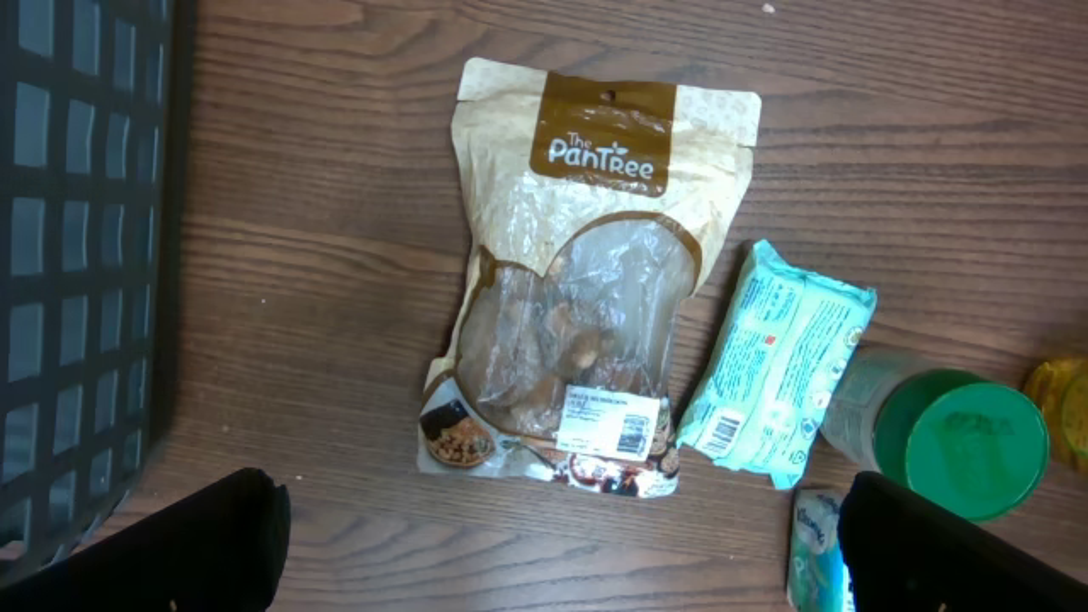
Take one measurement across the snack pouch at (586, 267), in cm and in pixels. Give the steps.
True span ~ 21.4 cm
Edges: (560, 480), (610, 82)
Span in pixels = sqrt((610 - 560)**2 + (480 - 82)**2) = 401 px
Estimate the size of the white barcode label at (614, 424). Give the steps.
True span ~ 4.8 cm
Edges: (563, 417), (654, 431)
Span in pixels = sqrt((654 - 563)**2 + (431 - 417)**2) = 92 px
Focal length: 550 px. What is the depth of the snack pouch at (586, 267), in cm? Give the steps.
Distance = focal length * true span / span in pixels = 550 * 21.4 / 401 = 29.4 cm
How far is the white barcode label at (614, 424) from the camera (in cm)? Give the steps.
Distance = focal length * true span / span in pixels = 550 * 4.8 / 92 = 28.7 cm
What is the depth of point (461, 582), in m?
0.334
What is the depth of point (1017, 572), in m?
0.061
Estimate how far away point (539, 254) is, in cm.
27.6
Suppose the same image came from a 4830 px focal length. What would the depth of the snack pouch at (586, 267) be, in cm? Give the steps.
Distance = focal length * true span / span in pixels = 4830 * 21.4 / 401 = 257.8 cm
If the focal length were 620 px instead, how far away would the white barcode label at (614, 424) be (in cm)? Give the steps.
Distance = focal length * true span / span in pixels = 620 * 4.8 / 92 = 32.3 cm
